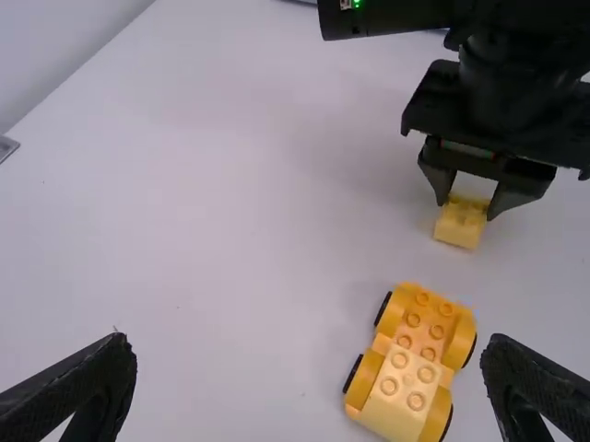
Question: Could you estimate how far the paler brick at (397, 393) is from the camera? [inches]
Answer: 8

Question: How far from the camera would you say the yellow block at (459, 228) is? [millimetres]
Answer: 268

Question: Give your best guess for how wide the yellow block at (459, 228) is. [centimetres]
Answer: 3

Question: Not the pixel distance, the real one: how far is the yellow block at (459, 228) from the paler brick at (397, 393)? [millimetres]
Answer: 131

